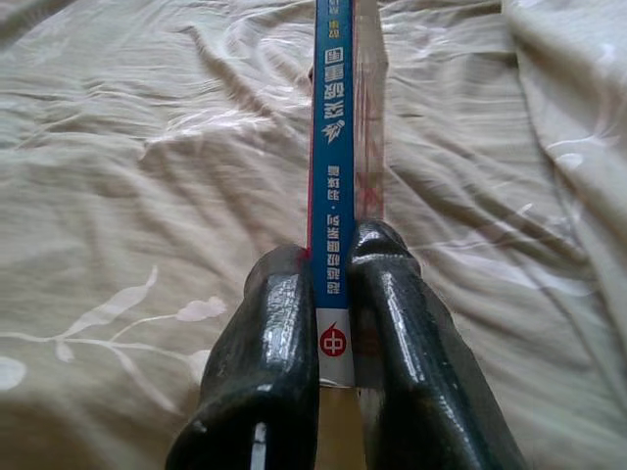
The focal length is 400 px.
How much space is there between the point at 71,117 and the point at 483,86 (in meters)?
0.426

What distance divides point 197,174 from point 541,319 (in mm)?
266

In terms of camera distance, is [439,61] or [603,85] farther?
[439,61]

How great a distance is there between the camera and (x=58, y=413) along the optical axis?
0.707 feet

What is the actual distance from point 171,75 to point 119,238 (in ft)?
0.808

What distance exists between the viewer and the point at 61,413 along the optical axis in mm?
215

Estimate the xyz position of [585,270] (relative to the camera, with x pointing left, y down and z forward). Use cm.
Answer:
(-16.6, 2.3, 23.1)

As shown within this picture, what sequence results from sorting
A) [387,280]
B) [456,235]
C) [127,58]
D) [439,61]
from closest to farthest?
[387,280]
[456,235]
[439,61]
[127,58]

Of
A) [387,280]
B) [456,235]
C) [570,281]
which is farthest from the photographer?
[456,235]

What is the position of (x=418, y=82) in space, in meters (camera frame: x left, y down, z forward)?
(-0.114, -0.152, 0.400)

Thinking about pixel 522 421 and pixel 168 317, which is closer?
pixel 522 421

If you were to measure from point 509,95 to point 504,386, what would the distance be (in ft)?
0.944

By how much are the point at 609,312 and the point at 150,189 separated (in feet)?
1.062

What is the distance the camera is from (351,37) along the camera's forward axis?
0.325 ft

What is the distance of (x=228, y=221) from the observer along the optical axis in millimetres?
293

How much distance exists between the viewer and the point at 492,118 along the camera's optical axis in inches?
13.97

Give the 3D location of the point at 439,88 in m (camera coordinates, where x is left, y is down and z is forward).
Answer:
(-0.133, -0.145, 0.394)

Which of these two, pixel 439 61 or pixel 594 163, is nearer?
pixel 594 163

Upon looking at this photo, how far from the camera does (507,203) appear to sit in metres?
0.275

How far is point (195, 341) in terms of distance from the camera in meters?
0.232

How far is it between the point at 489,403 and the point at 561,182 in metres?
0.269

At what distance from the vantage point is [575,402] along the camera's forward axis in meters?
0.193

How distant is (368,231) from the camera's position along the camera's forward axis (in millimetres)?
84
